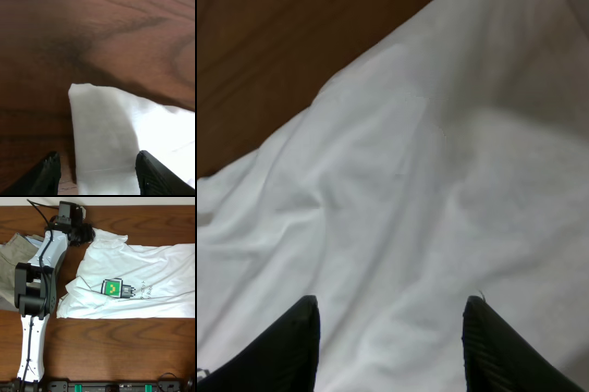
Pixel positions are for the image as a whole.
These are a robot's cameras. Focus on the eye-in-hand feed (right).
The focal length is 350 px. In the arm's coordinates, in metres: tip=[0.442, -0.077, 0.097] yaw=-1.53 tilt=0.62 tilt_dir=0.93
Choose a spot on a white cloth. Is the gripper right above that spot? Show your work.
White cloth: at (484, 186)
Going straight down, the gripper lands at: (490, 251)
Offset right in the picture ≈ -0.005 m
Offset up in the picture ≈ 0.033 m
Picture right, in the arm's axes = (cos(yaw), sin(yaw)) = (cos(-1.53), sin(-1.53)) = (0.041, -0.999)
Picture up, in the arm's axes = (-sin(yaw), cos(yaw)) = (0.999, 0.041)
Move = offset right · picture right + offset up · picture up = -0.005 · (0.041, -0.999) + 0.033 · (0.999, 0.041) = (0.033, 0.006) m
New position = tip + move = (0.442, -0.077) + (0.033, 0.006) = (0.475, -0.071) m
Length of the move = √(0.033² + 0.006²) = 0.034 m
Lined up (within 0.02 m)? 0.034 ≥ 0.02, so no
